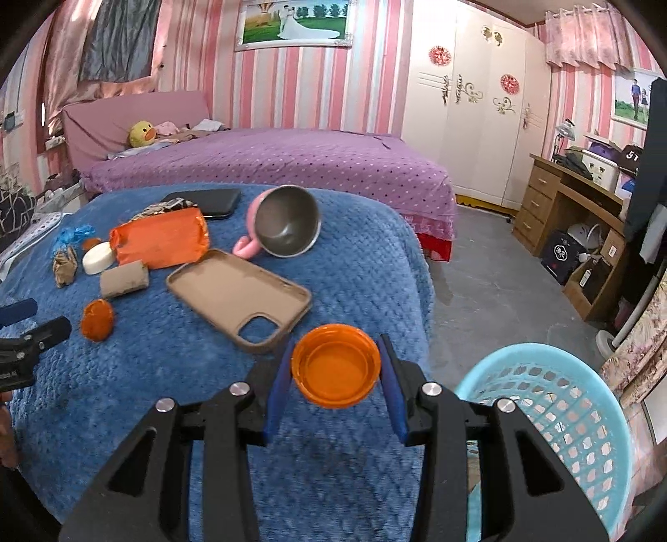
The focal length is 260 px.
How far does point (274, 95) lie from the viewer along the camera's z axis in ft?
7.593

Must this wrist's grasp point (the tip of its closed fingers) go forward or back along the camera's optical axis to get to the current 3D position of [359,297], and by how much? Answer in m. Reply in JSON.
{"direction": "forward", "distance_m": 0.099}

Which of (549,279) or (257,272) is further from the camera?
(549,279)

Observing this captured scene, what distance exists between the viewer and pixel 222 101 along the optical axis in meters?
2.337

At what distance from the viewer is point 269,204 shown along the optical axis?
0.267 meters

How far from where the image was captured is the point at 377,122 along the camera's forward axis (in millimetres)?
2435

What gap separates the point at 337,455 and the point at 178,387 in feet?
0.375

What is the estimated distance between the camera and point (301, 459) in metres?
0.116

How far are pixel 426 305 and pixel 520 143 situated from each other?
2.594m

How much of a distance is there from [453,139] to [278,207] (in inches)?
90.66

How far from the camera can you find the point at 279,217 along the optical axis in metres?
0.299

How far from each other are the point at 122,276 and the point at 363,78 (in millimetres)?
2911

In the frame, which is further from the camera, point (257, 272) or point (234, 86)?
point (234, 86)

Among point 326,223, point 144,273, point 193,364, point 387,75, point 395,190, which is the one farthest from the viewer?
point 387,75

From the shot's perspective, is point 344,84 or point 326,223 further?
point 344,84

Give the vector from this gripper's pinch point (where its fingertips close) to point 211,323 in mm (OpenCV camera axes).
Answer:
(-102, 4, 62)

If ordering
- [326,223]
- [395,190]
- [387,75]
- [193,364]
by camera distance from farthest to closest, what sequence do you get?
[387,75], [395,190], [326,223], [193,364]

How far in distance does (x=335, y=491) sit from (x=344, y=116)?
2.963m

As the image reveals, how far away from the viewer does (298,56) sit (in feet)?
6.647

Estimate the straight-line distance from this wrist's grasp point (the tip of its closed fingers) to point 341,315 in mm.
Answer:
83

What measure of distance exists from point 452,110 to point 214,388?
8.181ft

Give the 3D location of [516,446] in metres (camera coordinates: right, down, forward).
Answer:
(0.049, 0.047, 0.044)

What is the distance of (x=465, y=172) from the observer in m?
2.079

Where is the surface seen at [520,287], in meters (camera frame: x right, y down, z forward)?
(1.040, 0.079, 1.164)

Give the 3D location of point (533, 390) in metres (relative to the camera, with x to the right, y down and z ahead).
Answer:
(0.223, 0.130, 0.201)

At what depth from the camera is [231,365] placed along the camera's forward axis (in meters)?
0.164

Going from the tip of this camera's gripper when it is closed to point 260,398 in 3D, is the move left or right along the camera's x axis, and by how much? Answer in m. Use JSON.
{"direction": "left", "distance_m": 0.025}
